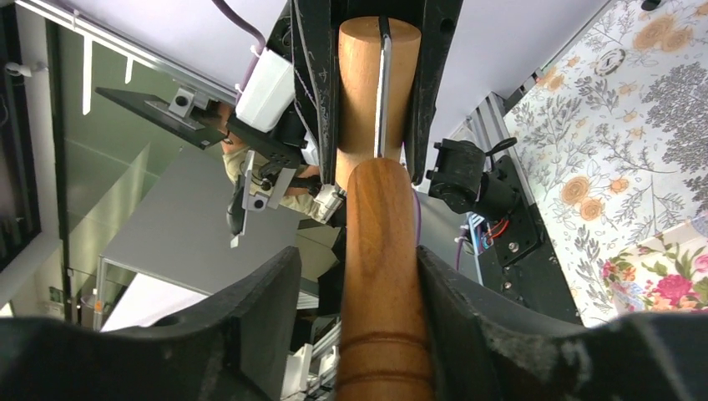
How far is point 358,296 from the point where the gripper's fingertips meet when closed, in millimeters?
39

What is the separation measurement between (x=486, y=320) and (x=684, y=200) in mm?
400

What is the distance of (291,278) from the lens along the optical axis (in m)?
0.12

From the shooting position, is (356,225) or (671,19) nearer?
(356,225)

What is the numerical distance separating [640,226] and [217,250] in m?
2.09

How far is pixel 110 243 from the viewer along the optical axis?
77.18 inches

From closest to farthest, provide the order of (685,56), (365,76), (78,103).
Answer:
(365,76) < (685,56) < (78,103)

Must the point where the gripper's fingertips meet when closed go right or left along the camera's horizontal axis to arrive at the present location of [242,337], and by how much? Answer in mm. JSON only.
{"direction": "left", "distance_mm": 22}

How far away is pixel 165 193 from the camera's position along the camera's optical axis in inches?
87.74

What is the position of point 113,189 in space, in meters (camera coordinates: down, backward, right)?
(-0.128, -3.009, -2.055)

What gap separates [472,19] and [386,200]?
66.2 centimetres

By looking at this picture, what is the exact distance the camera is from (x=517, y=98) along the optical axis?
2.296 feet

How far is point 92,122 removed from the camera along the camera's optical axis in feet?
8.36

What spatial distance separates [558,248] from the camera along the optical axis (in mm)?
450

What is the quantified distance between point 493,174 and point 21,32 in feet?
9.14

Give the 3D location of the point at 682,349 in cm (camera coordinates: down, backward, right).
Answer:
(1.3, -3.1, 2.9)

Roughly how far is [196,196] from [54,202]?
1.74 meters

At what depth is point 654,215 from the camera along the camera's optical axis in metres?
0.36

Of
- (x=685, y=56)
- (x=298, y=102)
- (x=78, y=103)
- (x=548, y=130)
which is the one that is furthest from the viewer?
(x=78, y=103)

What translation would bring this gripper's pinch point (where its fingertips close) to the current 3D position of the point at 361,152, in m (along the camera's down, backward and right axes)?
(-0.046, -0.041, 0.003)

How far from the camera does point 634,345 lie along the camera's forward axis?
3.2 cm

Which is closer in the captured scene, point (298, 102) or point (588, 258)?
point (298, 102)

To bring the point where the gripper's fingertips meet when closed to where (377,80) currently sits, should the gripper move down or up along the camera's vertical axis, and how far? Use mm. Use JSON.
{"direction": "up", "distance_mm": 77}

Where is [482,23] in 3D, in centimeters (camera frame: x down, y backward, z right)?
(-33.8, -67.1, 23.3)

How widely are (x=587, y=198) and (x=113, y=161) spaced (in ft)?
10.60

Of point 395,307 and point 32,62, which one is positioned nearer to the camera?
point 395,307

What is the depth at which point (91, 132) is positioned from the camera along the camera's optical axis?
260.9 cm
